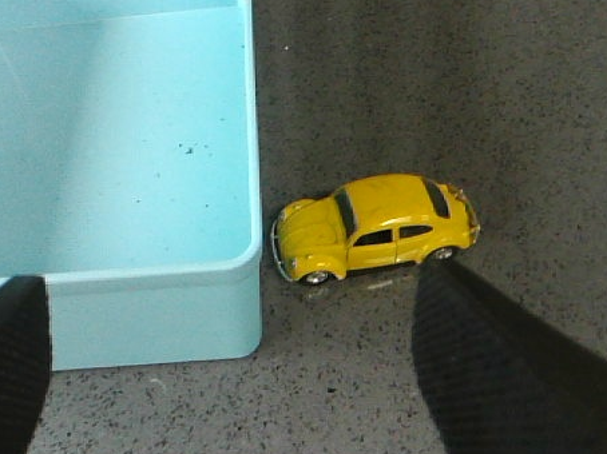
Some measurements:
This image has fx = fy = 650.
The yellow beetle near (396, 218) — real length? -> About 0.113 meters
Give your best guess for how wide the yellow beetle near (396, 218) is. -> About 0.047 meters
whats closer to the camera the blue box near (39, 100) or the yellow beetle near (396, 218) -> The yellow beetle
